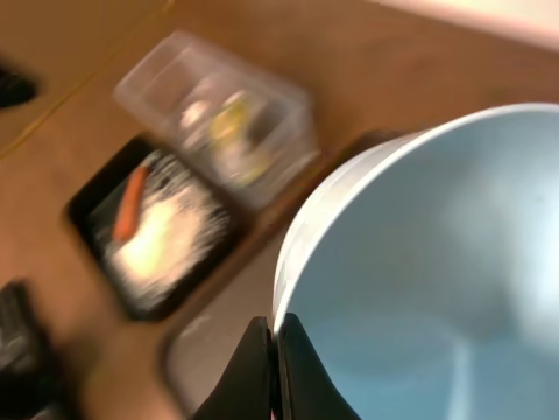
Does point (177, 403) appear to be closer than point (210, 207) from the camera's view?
Yes

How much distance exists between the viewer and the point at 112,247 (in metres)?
0.555

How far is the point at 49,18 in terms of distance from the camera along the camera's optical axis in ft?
2.380

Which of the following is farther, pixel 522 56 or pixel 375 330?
pixel 522 56

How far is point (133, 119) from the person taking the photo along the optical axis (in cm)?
69.7

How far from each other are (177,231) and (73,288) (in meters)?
0.187

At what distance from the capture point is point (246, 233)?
48.9 cm

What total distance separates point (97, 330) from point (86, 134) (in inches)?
16.00

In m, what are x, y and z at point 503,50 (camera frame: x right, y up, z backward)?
(0.287, 0.204, -0.492)

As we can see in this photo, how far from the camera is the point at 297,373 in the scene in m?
0.067

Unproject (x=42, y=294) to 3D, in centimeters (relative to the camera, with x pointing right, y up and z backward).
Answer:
(-36.7, -13.1, -56.7)

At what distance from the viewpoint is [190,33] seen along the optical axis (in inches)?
30.32

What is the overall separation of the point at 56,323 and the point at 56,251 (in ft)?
0.413

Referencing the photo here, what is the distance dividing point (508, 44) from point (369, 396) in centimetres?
52.3

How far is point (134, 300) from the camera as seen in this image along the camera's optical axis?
0.498 meters

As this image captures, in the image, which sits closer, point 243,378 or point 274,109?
point 243,378

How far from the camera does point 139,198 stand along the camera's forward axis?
1.886ft

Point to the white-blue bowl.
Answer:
[478,257]
